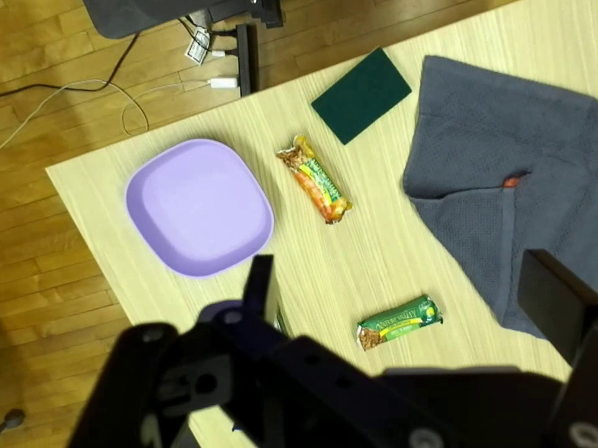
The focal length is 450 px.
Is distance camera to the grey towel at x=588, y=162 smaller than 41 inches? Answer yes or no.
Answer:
Yes.
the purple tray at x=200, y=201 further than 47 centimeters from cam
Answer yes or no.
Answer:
Yes.
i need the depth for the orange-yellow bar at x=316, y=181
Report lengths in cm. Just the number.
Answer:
60
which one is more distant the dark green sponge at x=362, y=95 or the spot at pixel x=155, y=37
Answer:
spot at pixel x=155, y=37
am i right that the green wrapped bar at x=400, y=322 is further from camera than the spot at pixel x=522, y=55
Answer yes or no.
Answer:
Yes.
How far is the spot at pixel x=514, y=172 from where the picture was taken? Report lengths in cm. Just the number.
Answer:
60
